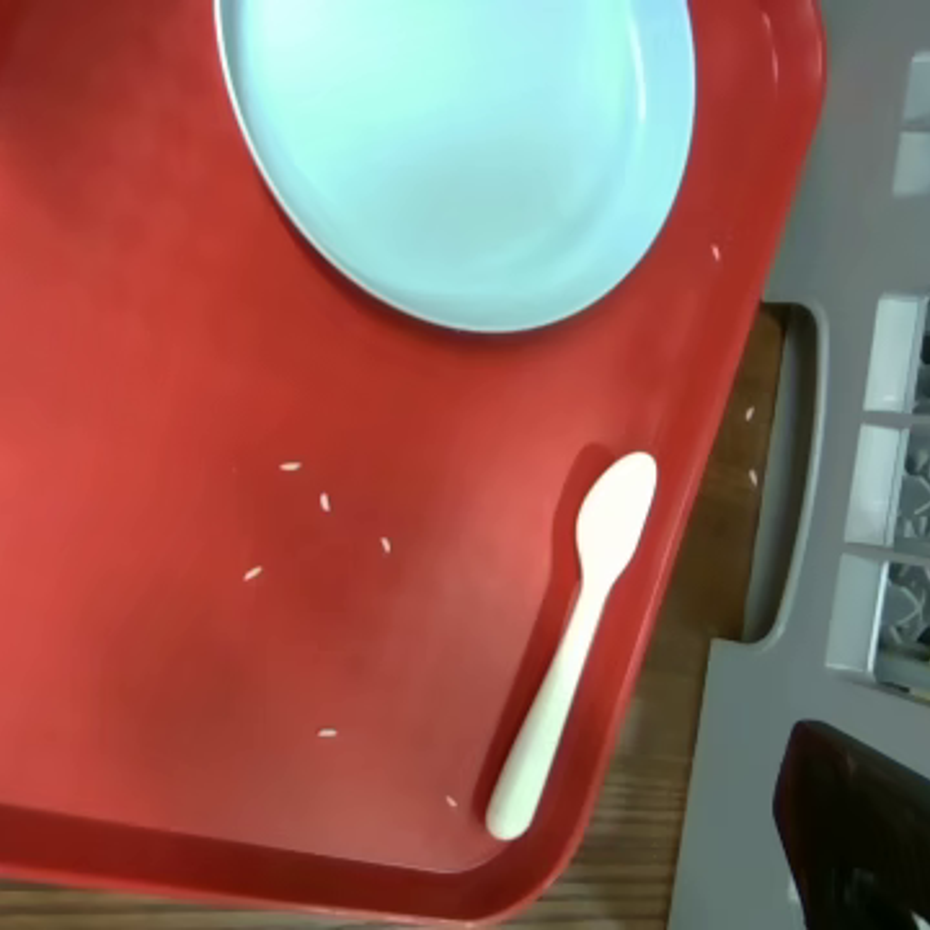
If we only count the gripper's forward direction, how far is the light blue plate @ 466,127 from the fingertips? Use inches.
About 9.7 inches, forward only.
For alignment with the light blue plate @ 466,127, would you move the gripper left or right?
My answer: right.
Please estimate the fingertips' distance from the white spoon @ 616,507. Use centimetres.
That's about 25.4 centimetres.
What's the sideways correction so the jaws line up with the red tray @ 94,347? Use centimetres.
Roughly 8.4 centimetres to the left.
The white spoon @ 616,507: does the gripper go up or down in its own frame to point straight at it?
For pointing at the white spoon @ 616,507, the required vertical shift in the tool frame is down.
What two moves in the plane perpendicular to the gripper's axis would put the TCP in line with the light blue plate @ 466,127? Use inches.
Go 1.2 inches to the right and 2.0 inches up.
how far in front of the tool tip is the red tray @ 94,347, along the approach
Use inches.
6.6 inches.
